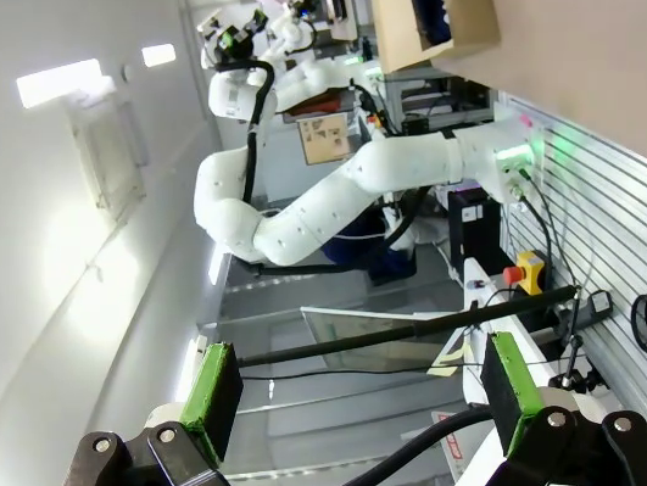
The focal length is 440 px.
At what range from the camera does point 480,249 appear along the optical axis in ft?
7.69

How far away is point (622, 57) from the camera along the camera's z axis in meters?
0.36

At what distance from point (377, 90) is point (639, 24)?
2080 mm

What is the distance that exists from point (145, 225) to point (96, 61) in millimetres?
1380

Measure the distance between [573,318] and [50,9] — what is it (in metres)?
3.15

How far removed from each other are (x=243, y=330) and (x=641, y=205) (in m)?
3.99

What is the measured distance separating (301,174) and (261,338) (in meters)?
2.30

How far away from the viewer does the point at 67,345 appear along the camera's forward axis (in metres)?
2.13

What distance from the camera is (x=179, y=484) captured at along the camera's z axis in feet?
0.28

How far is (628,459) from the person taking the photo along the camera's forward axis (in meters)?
0.07

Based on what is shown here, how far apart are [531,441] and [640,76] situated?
43.1 cm

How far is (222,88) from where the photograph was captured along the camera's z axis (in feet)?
3.49

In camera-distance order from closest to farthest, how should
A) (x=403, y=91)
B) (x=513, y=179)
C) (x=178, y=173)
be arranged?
(x=513, y=179)
(x=403, y=91)
(x=178, y=173)

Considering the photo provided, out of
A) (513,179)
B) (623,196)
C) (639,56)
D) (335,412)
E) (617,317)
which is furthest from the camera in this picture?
(335,412)

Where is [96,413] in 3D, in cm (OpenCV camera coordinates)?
(-133.2, 100.3, 225.2)

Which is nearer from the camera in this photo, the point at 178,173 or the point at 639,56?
the point at 639,56

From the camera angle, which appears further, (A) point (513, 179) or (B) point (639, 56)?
(A) point (513, 179)

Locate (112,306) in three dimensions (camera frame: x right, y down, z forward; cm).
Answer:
(-138.9, 42.0, 269.5)

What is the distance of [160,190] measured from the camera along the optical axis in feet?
12.74

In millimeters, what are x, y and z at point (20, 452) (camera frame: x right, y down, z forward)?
(-1379, 954, 1523)

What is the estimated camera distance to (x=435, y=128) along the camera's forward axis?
2408mm

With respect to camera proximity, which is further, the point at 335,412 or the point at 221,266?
the point at 221,266

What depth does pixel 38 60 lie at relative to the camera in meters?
2.12
